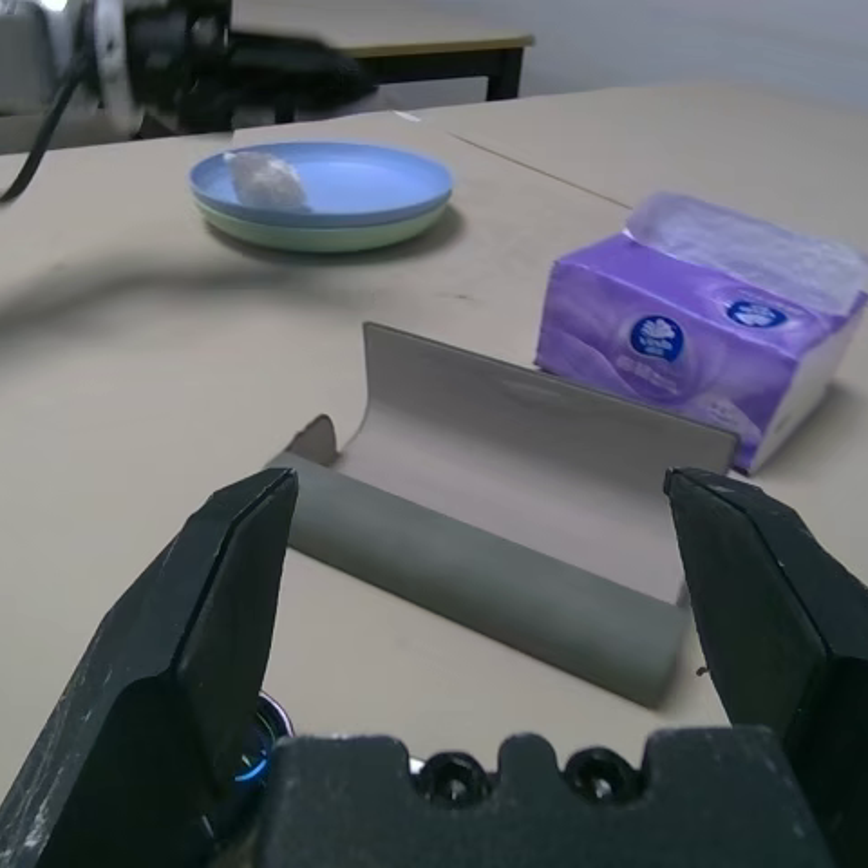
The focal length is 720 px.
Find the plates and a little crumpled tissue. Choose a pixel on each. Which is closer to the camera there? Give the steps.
Plates: at (322, 190), depth ≈ 55.9 cm
Little crumpled tissue: at (272, 176), depth ≈ 46.8 cm
Depths: 46.8 < 55.9
Closer: little crumpled tissue
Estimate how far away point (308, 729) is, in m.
0.202
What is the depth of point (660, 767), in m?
0.060
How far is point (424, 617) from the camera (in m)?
0.237
